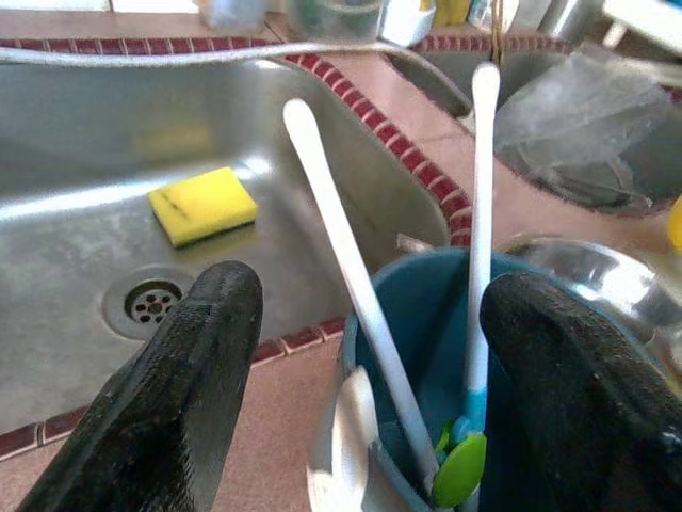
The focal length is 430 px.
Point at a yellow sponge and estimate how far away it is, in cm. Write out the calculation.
Pixel: (209, 203)
Edge pixels: (160, 220), (246, 191)
Span in the image = sqrt((246 - 160)**2 + (220 - 191)**2) = 91 px
True span ~ 9.3 cm
Depth = focal length * true span / span in the image = 430 * 9.3 / 91 = 43.9 cm
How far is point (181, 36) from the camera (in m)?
0.415
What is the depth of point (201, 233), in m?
0.436
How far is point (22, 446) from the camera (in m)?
0.157
